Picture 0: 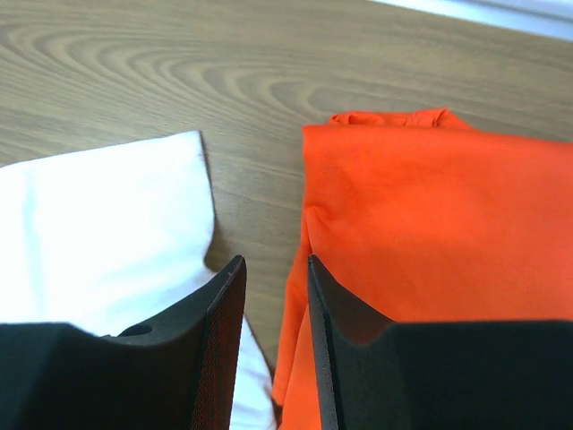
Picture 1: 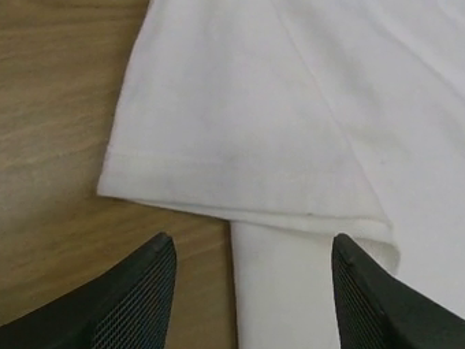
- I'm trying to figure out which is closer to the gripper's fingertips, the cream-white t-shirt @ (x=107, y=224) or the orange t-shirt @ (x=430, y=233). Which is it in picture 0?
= orange t-shirt
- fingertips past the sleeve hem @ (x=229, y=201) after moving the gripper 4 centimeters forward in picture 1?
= No.
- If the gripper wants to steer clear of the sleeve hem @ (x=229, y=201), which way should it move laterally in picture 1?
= right
